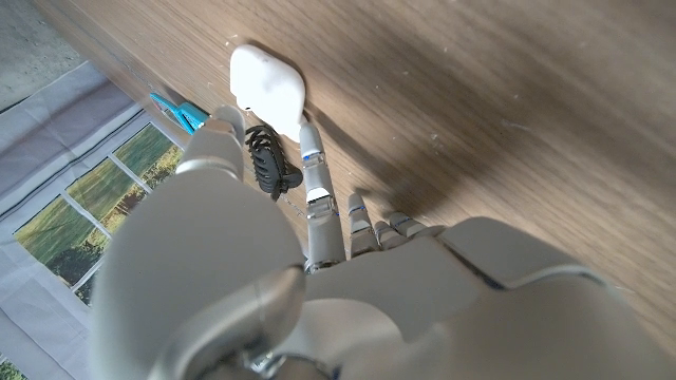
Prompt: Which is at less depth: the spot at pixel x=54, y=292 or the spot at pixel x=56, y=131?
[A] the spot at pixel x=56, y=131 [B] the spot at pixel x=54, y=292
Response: B

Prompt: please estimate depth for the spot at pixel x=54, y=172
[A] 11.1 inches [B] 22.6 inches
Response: B

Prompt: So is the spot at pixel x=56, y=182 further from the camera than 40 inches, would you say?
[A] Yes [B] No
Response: B

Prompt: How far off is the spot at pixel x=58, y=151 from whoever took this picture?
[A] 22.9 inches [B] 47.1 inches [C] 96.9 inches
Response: A

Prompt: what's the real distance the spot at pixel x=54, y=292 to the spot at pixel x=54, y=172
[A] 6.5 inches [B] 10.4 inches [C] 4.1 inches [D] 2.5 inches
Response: B

